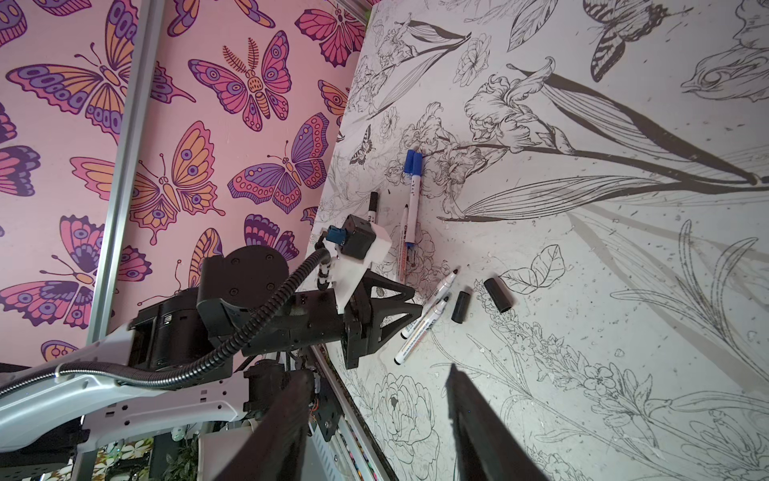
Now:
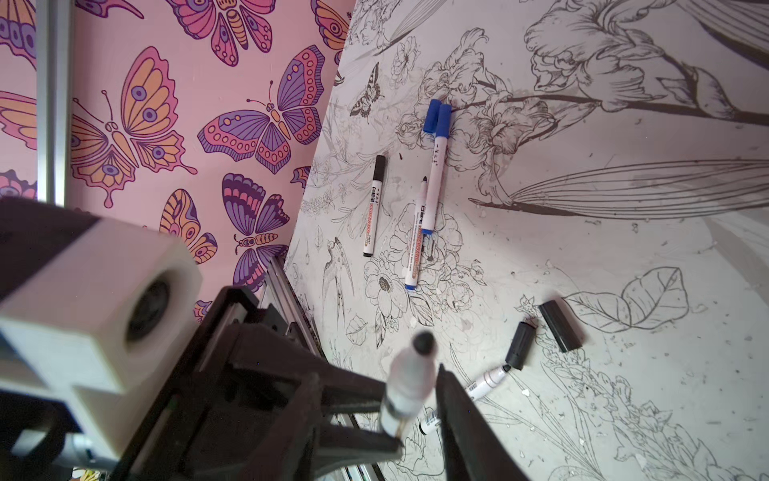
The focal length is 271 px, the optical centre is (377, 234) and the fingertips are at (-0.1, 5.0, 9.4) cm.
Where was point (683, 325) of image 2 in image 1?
[563, 280]
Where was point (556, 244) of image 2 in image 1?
[492, 241]
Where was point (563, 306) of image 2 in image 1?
[499, 282]
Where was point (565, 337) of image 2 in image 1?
[500, 301]
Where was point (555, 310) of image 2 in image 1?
[494, 285]
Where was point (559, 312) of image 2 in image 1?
[497, 286]
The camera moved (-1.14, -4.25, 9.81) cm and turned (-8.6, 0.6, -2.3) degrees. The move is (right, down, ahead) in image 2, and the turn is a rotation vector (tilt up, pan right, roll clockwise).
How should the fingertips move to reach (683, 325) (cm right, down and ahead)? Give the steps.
In image 1: (563, 280)
Lens distortion: small
With the camera's turn undone = (563, 280) rotated by (8.6, -0.6, 2.3) degrees = (555, 246)
Shift in x = 555 - 683 = -128 px
Pixels from centre = 555 - 377 = 178 px
Depth = (focal length · move right - pixels from centre · move ahead) / shift = (271 · (-1.14) - 178 · 9.81) / (-128) = (-308.94 - 1746.18) / (-128) = -2055.12 / (-128) = 16.1 cm
Right of the camera ≈ 18.2 cm
Down from the camera ≈ 5.1 cm
Offset = (right, down, depth) - fingertips = (18.2, 5.1, 16.1) - (-0.1, 5.0, 9.4) = (18.3, 0.1, 6.7) cm
Between the fingers? no
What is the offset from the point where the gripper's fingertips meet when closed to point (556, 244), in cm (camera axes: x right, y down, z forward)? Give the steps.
In image 1: (492, 241)
Lens distortion: small
With the camera's turn undone = (492, 241) rotated by (8.6, -0.6, 2.3) degrees = (490, 205)
Shift in x = 490 - 556 = -66 px
Pixels from centre = 490 - 377 = 113 px
Depth = (focal length · move right - pixels from centre · move ahead) / shift = (271 · (-1.14) - 113 · 9.81) / (-66) = (-308.94 - 1108.53) / (-66) = -1417.47 / (-66) = 21.5 cm
Right of the camera = (x - centre x) · depth / focal length = (556 - 377) · 21.5 / 271 = 14.2 cm
Down from the camera = (y - centre y) · depth / focal length = (244 - 234) · 21.5 / 271 = 0.8 cm
Offset = (right, down, depth) - fingertips = (14.2, 0.8, 21.5) - (-0.1, 5.0, 9.4) = (14.3, -4.2, 12.1) cm
Between the fingers? no
